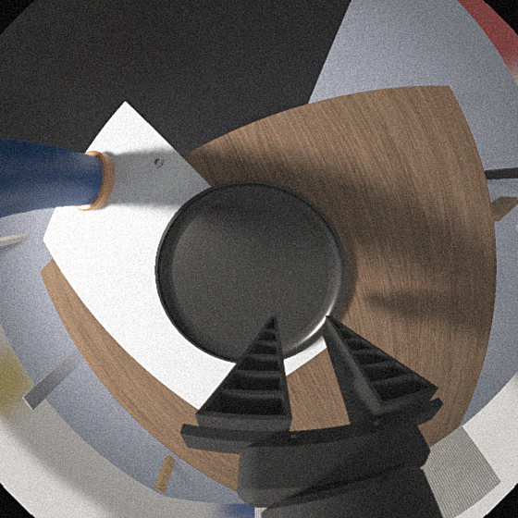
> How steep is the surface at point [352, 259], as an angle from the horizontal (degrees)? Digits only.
0
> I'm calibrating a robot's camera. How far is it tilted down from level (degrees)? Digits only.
78
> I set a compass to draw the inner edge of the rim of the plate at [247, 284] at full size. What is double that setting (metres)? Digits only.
0.23
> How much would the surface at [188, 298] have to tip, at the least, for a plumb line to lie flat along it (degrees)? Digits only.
90
